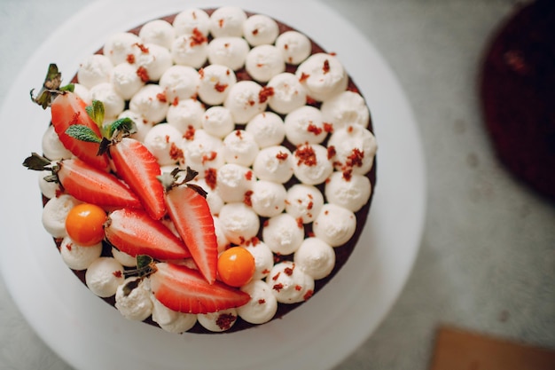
Query: What distance is the sliced strawberry with white core at 192,291 from the camera at?
A. 143.4 centimetres
B. 92.5 centimetres
C. 38.4 centimetres
D. 59.6 centimetres
Result: C
Query: What's the distance from my viewpoint to the green leaf at 48,87?
A. 8.3 centimetres
B. 18.0 centimetres
C. 38.8 centimetres
Result: C
Query: Estimate depth: the cake at 205,169.
A. 40.3 centimetres
B. 25.5 centimetres
Result: A
Query: what depth is the white frosting at 322,76 at
A. 77.2 centimetres
B. 11.5 centimetres
C. 21.6 centimetres
D. 40.9 centimetres
Result: D
Query: Need to know if the spot at 121,189 is further from the camera than the spot at 472,75.
A. No
B. Yes
Result: A
Query: Tell me how far into the scene the halved strawberry at 86,182 sits, measured from the camera.
A. 70.7 centimetres
B. 38.9 centimetres
C. 128.3 centimetres
Result: B
Query: Camera distance of the spot at 300,85?
A. 41.4 centimetres
B. 25.2 centimetres
Result: A
Query: If I'm looking through this camera, how far away is the spot at 422,292?
A. 52.3 centimetres
B. 105.2 centimetres
Result: A
